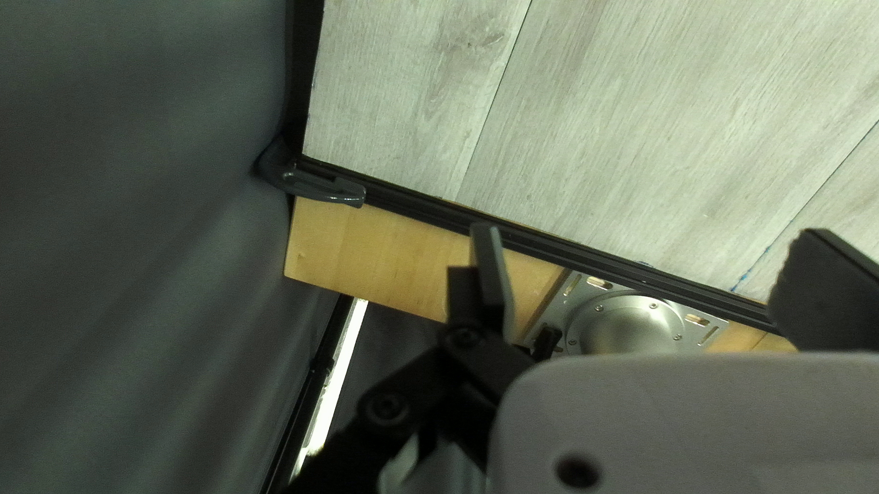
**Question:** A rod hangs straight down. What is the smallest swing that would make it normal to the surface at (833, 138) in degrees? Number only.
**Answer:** 0

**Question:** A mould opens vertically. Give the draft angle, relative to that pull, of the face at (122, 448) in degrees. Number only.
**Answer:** 4

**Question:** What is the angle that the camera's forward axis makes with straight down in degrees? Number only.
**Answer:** 34

